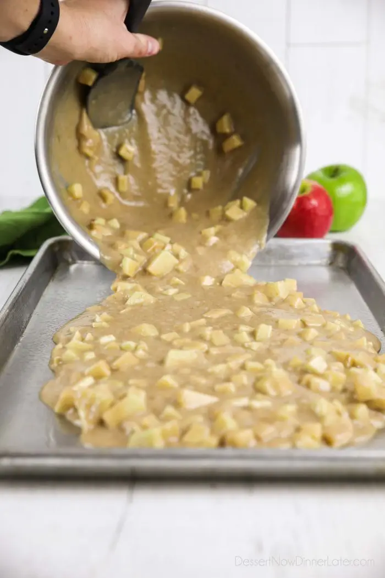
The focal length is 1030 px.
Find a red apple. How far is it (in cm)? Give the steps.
Location: (308, 213)
Edges: (297, 236), (322, 186)
Apparent size = sqrt((322 - 297)^2 + (236 - 186)^2) = 56 px
Physical size: about 5.7 cm
Distance = focal length * physical size / apparent size = 1030 * 5.7 / 56 = 104.8 cm
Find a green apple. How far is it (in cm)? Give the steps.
Location: (342, 194)
Edges: (333, 164), (352, 225)
Apparent size = sqrt((352 - 333)^2 + (225 - 164)^2) = 64 px
Physical size: about 6.9 cm
Distance = focal length * physical size / apparent size = 1030 * 6.9 / 64 = 111.0 cm
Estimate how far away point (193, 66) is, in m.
0.94
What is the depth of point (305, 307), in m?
0.89
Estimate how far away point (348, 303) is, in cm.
92.9
